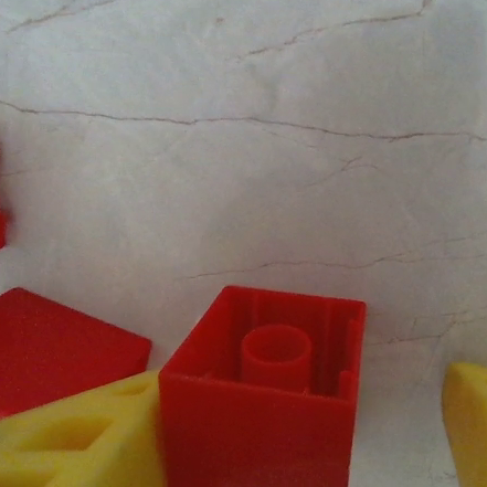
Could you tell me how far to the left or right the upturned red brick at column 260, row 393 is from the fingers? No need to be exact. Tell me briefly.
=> Close to 0.01 meters left.
